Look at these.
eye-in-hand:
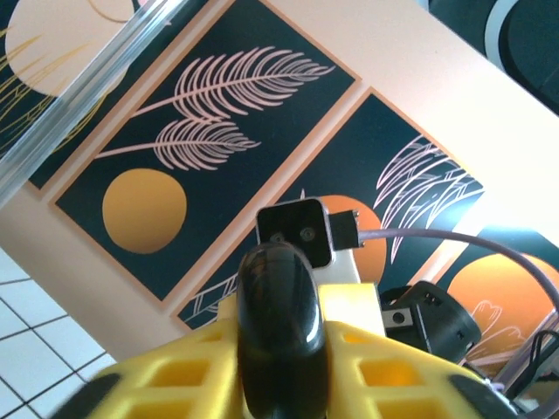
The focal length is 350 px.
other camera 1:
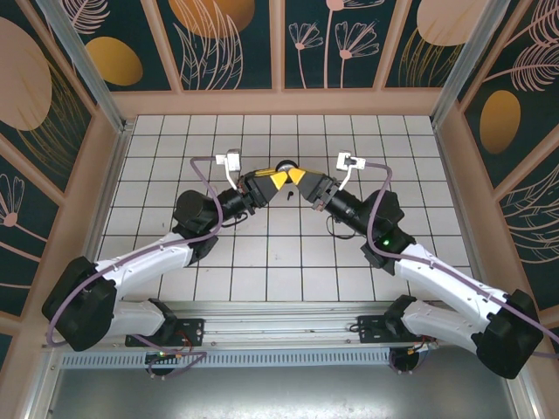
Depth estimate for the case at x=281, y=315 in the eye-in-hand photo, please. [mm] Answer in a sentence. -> The depth at the case at x=281, y=315 in the eye-in-hand photo is 74 mm.
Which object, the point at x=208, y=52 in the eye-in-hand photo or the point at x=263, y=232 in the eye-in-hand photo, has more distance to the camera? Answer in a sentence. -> Of the point at x=208, y=52 in the eye-in-hand photo and the point at x=263, y=232 in the eye-in-hand photo, the one with the larger depth is the point at x=208, y=52 in the eye-in-hand photo.
